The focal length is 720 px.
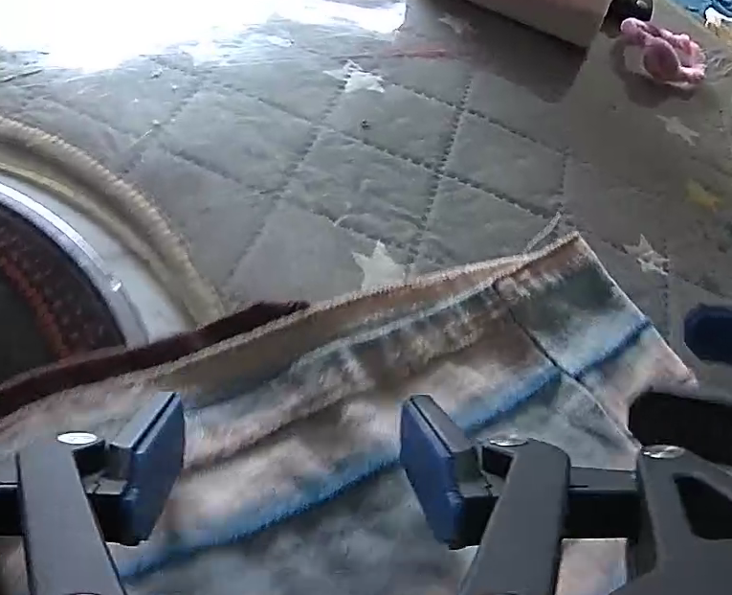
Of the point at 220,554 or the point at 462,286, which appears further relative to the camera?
the point at 462,286

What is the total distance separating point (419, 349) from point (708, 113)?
318 mm

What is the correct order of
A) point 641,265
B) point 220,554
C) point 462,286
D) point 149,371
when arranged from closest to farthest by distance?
point 220,554 → point 149,371 → point 462,286 → point 641,265

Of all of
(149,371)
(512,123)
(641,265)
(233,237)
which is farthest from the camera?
(512,123)

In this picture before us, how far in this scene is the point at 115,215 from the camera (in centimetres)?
24.4

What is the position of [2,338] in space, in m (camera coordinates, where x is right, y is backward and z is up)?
(-0.113, -0.203, -0.015)

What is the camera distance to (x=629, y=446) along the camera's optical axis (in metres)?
0.197

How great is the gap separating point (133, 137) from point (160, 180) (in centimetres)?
2.7

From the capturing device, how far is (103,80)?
28.5 centimetres

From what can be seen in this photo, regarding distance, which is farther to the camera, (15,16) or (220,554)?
(15,16)

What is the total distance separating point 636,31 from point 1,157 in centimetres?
38.9

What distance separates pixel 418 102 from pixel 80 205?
166 millimetres

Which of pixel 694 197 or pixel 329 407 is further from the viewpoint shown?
pixel 694 197

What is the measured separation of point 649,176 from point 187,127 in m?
0.226

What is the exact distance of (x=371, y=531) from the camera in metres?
0.166

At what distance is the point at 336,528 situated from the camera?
0.165m

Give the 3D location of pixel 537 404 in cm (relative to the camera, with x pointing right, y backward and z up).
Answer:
(4.9, -20.0, -3.1)

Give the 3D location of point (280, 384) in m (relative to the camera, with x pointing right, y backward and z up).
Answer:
(-0.022, -0.182, -0.023)

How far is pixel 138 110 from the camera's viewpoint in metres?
0.278

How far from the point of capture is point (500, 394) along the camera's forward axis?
199mm

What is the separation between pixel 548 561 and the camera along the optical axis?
73 mm

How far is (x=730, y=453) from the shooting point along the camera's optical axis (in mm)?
139

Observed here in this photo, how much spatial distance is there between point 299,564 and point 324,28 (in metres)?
0.279
